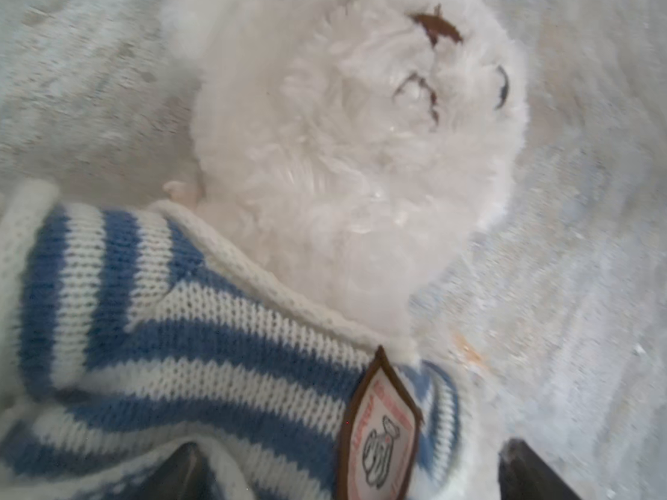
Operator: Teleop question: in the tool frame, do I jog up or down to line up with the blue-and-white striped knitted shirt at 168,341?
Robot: up
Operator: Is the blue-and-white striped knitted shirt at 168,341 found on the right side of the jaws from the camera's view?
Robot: no
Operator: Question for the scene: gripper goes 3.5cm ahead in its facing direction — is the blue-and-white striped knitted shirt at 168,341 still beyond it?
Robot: no
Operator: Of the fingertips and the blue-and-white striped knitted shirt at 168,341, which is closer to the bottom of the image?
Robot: the fingertips
